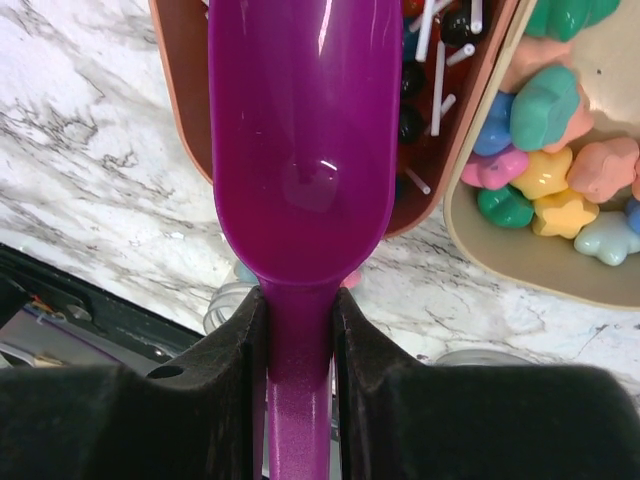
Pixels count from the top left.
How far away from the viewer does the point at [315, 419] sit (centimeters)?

13.5 cm

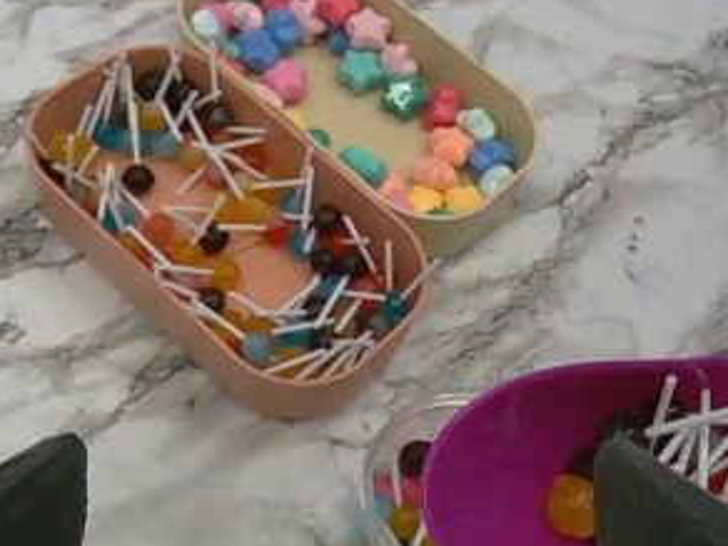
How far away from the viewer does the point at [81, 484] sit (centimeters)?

14.8 cm

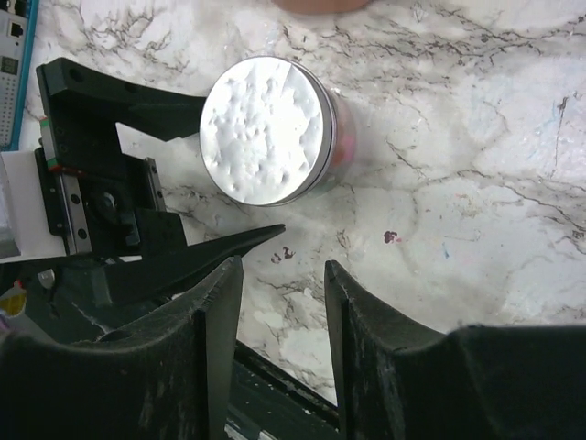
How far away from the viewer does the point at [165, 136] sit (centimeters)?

27.2 cm

